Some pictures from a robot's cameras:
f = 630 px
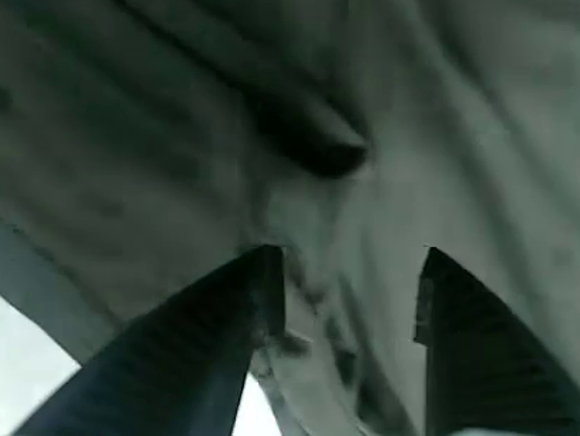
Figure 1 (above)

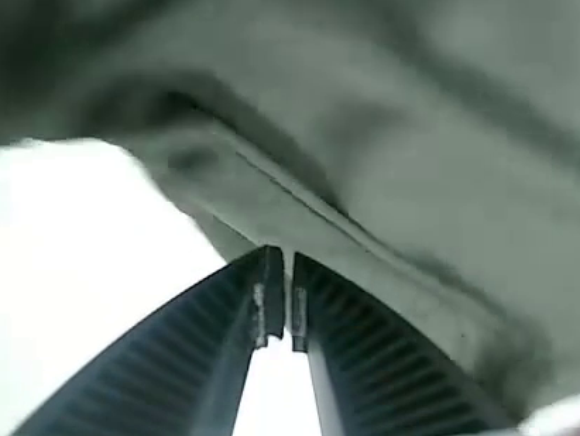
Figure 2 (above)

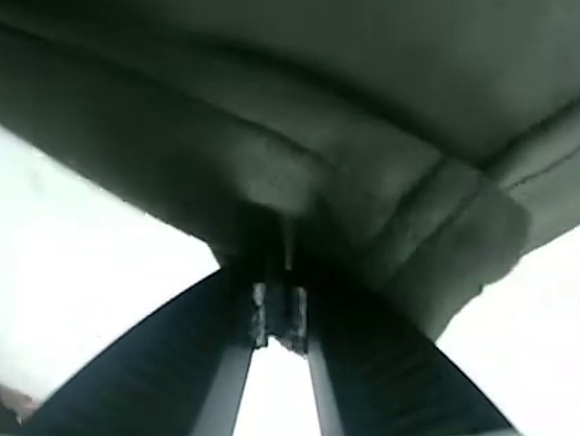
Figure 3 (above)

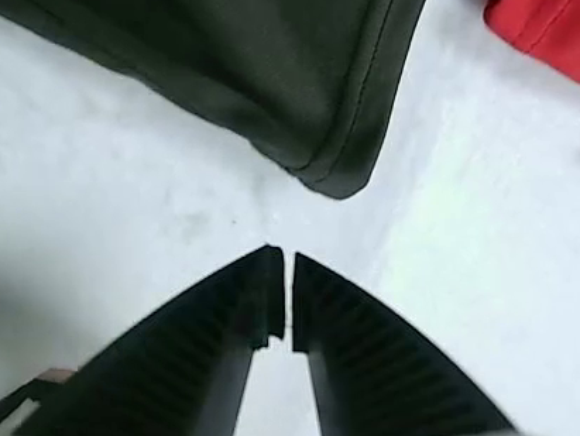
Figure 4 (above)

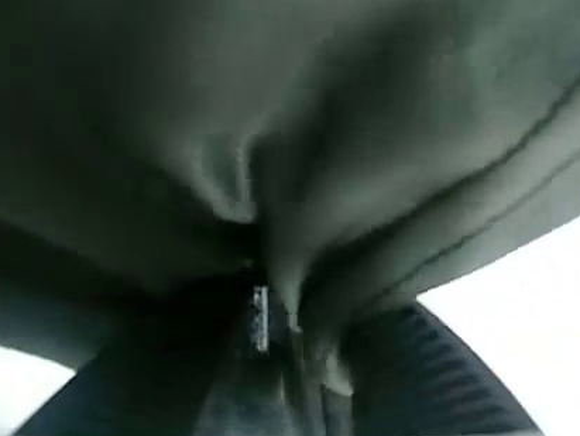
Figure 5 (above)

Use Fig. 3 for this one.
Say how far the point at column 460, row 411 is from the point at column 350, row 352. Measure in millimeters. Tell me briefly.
Somewhere around 22 mm.
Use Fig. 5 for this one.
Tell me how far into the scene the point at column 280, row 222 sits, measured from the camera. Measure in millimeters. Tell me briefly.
About 127 mm from the camera.
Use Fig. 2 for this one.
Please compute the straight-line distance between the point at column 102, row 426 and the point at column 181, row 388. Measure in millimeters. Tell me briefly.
I'd say 13 mm.
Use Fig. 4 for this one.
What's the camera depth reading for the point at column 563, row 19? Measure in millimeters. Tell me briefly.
183 mm, roughly.
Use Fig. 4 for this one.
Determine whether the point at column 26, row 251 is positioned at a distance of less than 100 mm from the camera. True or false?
false
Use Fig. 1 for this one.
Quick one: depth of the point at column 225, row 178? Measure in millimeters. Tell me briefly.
I'd estimate 159 mm.
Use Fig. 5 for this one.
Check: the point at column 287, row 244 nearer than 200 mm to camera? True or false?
true
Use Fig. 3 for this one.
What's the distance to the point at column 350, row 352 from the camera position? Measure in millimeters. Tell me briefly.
The point at column 350, row 352 sits about 105 mm away.
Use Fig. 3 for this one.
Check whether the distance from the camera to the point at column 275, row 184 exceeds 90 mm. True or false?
true
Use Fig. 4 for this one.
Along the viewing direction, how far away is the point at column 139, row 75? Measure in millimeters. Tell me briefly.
207 mm or so.
